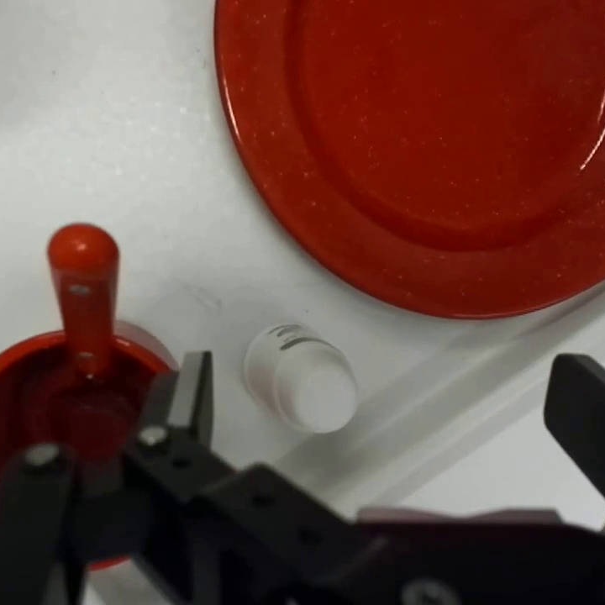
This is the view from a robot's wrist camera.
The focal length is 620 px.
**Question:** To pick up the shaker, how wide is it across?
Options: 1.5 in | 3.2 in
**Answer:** 1.5 in

